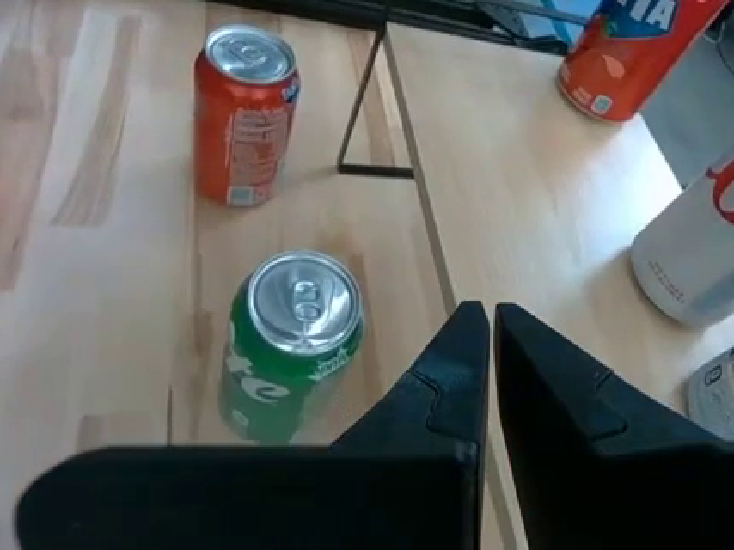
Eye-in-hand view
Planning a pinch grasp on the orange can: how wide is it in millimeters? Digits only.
61
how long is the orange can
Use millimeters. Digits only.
125
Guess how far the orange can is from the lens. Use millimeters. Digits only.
344
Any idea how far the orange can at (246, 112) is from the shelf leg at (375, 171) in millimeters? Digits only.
162
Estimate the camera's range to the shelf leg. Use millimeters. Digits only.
493
